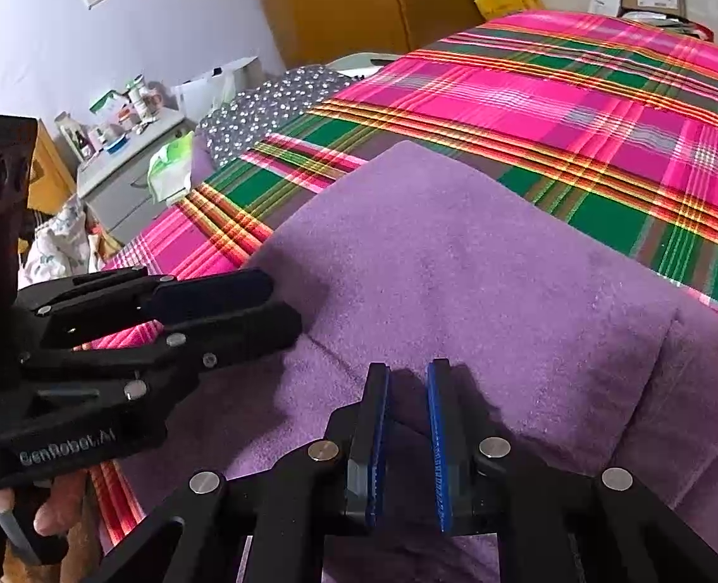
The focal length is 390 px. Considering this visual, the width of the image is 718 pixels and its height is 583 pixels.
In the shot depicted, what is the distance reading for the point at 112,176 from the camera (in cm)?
96.5

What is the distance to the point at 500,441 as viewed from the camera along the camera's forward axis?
0.249 ft

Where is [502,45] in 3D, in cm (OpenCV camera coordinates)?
(14.6, -26.5, 33.8)

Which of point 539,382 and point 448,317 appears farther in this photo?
point 448,317

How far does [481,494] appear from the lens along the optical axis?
67 mm

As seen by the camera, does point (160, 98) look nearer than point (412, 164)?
No

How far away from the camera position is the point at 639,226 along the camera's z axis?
0.148 meters

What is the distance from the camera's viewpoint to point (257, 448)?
128 mm

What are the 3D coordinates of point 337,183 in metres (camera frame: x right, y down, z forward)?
(-0.012, -0.056, 0.198)

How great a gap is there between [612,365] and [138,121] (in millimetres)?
1431

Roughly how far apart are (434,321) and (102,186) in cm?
120.3

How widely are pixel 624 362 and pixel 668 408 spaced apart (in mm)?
21

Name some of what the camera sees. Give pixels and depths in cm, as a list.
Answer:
- plaid bed (700, 142): 16.8 cm

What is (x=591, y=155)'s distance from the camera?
0.617 ft

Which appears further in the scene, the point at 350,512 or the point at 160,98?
the point at 160,98

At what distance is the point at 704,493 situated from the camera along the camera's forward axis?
2.55 inches

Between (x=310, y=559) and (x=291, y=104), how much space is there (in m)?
0.567

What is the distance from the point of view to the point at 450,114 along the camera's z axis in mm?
259
